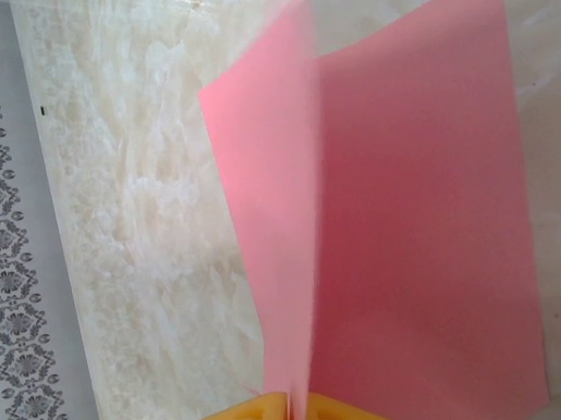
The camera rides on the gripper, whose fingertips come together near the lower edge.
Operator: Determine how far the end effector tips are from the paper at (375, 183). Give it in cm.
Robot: 6.4 centimetres.
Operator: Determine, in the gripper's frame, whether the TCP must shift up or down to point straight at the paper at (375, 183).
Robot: Up.
